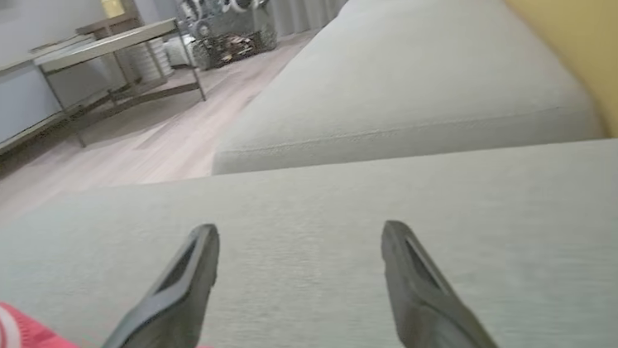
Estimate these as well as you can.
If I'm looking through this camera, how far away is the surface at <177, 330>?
7.7 cm
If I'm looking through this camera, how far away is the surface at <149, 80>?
322.9 cm
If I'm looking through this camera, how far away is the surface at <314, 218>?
31.8 cm
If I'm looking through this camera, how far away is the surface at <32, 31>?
257.8 cm
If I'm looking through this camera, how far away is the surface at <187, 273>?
8.7 cm
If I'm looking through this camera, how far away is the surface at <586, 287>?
19.9 cm
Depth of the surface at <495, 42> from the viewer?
71.5 cm
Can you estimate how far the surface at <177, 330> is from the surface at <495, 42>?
76.6 cm
